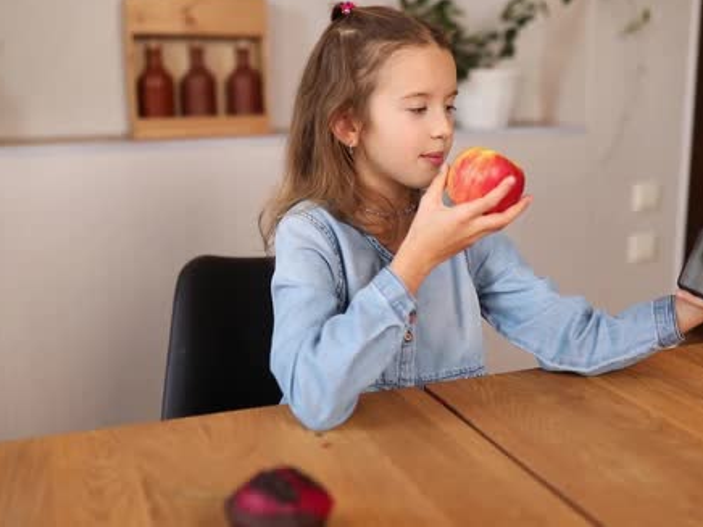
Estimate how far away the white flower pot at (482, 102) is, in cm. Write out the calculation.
Endpoints: (486, 68), (486, 130)
Real size ≈ 17.7 cm
Apparent size = 130 - 68 = 62 px
Focal length ≈ 870 px
Distance = focal length * real size / apparent size = 870 * 17.7 / 62 = 248.4 cm
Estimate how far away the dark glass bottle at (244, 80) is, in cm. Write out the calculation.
Endpoints: (243, 45), (244, 115)
Real size ≈ 18.3 cm
Apparent size = sqrt((244 - 243)^2 + (115 - 45)^2) = 70 px
Distance = focal length * real size / apparent size = 870 * 18.3 / 70 = 227.4 cm
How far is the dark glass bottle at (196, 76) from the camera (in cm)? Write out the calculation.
Endpoints: (198, 44), (198, 116)
Real size ≈ 18.3 cm
Apparent size = 116 - 44 = 72 px
Distance = focal length * real size / apparent size = 870 * 18.3 / 72 = 221.1 cm
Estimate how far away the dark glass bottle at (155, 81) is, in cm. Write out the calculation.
Endpoints: (154, 44), (157, 117)
Real size ≈ 18.5 cm
Apparent size = sqrt((157 - 154)^2 + (117 - 44)^2) = 73 px
Distance = focal length * real size / apparent size = 870 * 18.5 / 73 = 220.5 cm
